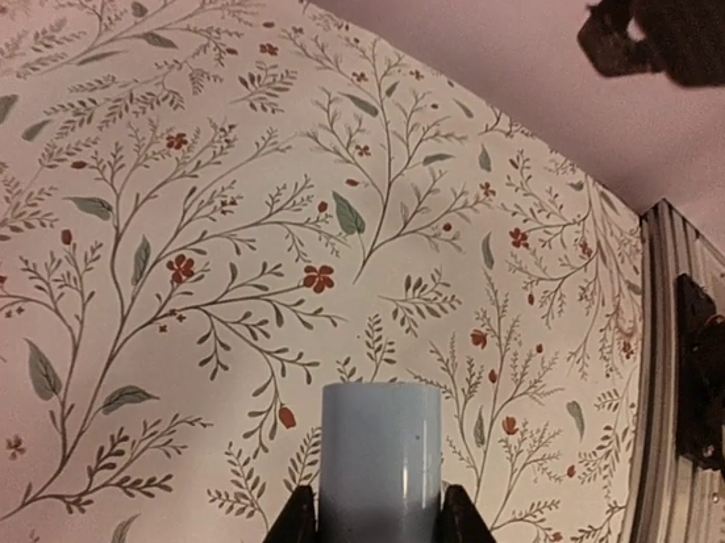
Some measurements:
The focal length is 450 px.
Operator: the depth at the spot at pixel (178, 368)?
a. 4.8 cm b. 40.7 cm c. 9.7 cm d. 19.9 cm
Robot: d.
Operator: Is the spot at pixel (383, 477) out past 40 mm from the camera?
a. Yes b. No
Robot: a.
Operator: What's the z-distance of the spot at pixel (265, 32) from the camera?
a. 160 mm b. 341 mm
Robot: b.
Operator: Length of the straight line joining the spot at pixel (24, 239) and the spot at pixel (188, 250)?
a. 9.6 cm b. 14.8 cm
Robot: a.
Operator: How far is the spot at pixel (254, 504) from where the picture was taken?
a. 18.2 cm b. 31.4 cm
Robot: a.
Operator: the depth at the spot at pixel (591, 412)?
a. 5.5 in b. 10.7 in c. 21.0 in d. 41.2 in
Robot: b.
